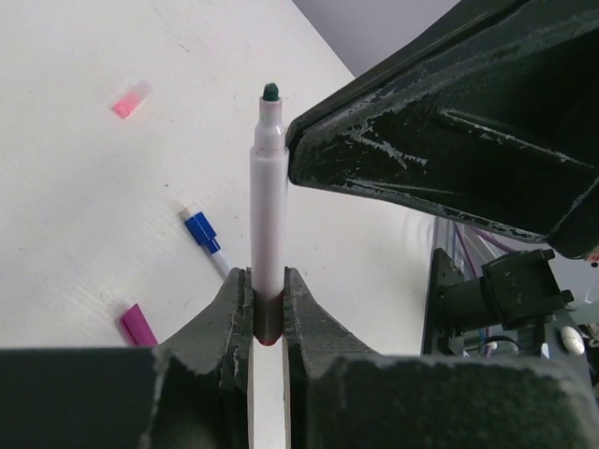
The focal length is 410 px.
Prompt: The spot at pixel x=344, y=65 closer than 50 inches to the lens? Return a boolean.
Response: true

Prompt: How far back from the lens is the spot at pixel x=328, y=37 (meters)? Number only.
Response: 0.652

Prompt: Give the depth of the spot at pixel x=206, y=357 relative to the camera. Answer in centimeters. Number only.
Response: 6.9

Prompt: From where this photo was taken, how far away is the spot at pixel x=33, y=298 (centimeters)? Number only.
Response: 21.9

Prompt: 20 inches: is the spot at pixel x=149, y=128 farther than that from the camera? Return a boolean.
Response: false

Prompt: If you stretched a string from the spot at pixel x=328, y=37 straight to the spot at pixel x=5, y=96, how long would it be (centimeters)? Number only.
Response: 51.3

